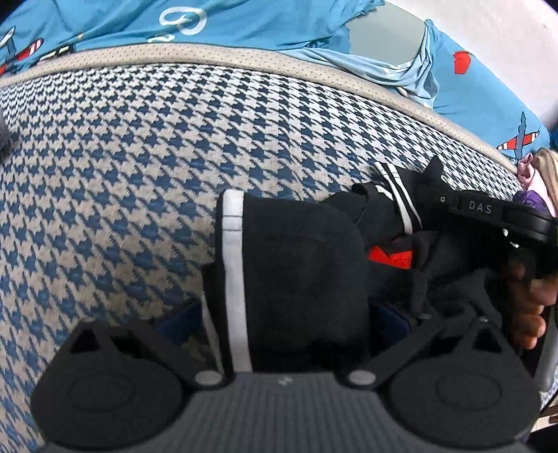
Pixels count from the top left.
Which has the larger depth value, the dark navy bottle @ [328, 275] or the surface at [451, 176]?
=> dark navy bottle not found
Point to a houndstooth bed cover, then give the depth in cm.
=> [140, 157], 19.3 cm
